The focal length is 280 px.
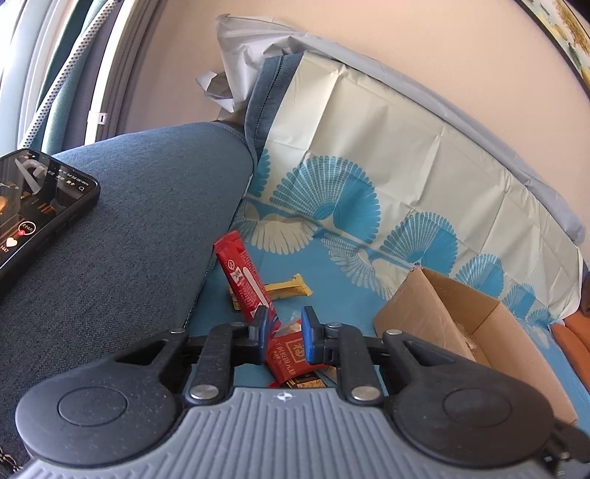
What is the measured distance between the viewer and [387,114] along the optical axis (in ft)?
1.878

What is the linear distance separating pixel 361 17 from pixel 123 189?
2.745ft

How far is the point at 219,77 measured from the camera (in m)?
0.546

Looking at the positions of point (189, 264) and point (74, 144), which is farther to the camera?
point (74, 144)

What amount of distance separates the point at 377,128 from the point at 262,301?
491 millimetres

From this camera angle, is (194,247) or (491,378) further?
(194,247)

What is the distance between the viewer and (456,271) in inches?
28.10

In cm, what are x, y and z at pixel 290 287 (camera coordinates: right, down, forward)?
(0.6, 5.7, 38.6)

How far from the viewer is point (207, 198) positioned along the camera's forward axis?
27.4cm

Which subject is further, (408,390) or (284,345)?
(284,345)

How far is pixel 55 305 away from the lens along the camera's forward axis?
85 mm

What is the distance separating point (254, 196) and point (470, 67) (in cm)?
85.2

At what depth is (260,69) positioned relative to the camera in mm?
518

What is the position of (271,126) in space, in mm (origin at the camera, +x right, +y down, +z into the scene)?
(-33, -266, 566)

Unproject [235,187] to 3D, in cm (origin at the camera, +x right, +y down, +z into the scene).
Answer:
(-7.5, -8.8, 39.3)

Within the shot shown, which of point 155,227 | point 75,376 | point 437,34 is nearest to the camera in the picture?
point 75,376

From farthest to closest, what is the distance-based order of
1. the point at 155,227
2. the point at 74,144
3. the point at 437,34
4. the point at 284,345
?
the point at 437,34, the point at 74,144, the point at 284,345, the point at 155,227

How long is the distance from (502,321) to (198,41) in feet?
3.510

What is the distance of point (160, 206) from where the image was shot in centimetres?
19.0

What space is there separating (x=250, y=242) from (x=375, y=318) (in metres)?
0.261

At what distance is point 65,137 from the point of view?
45.9cm

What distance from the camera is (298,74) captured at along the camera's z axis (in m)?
0.535

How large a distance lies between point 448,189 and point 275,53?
56.0 centimetres
